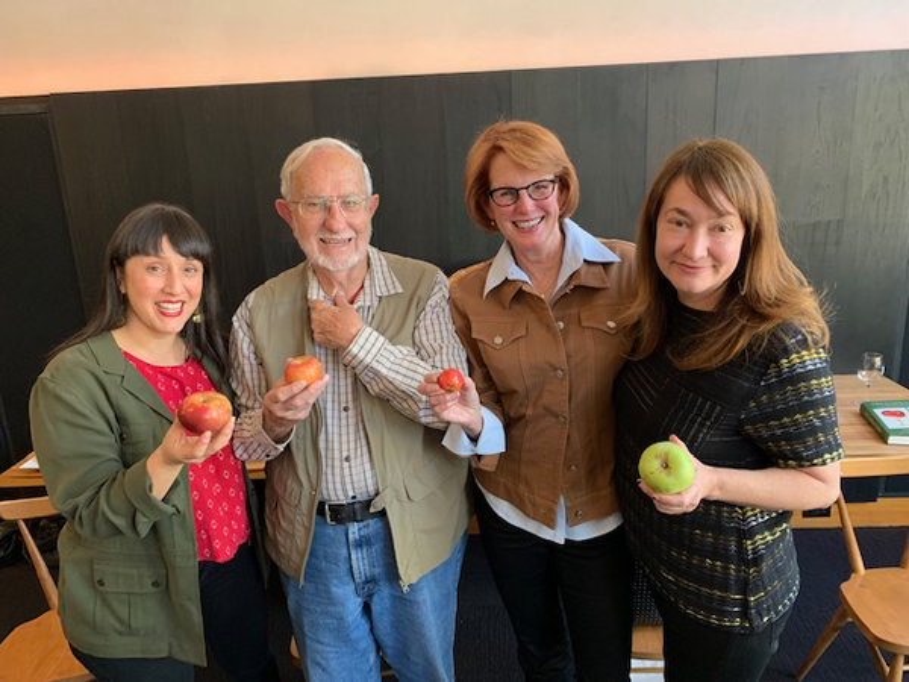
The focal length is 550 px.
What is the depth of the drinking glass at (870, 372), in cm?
279.7
